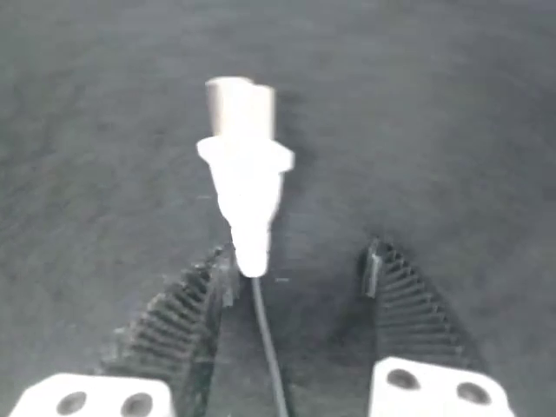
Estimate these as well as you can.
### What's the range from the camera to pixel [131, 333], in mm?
87

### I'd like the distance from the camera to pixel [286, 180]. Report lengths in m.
0.112

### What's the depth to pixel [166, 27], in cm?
9.8

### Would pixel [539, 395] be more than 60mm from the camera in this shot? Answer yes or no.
yes

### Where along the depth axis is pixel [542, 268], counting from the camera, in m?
0.124

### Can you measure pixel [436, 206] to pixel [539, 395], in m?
0.088

